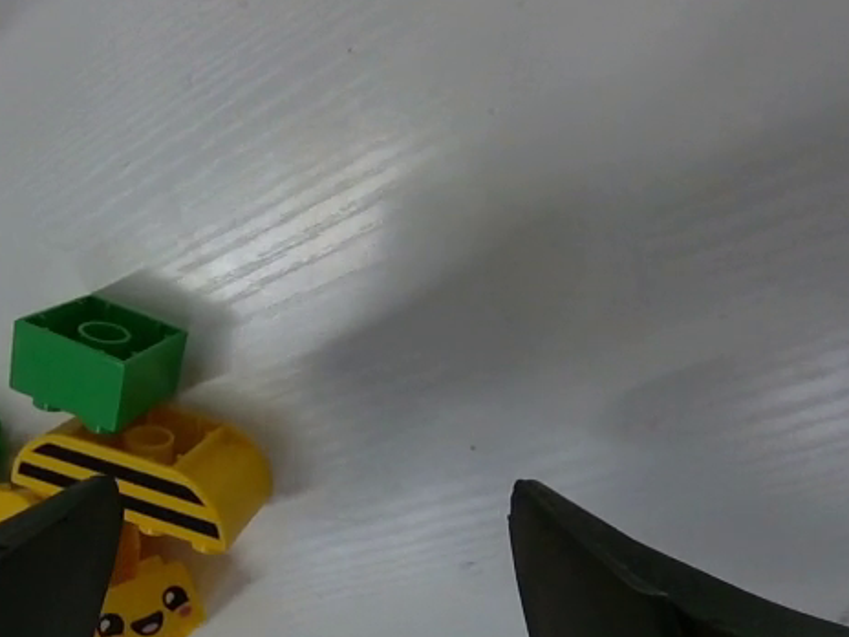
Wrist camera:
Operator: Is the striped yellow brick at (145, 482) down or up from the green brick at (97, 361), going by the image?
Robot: down
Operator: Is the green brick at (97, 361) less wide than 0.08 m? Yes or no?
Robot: Yes
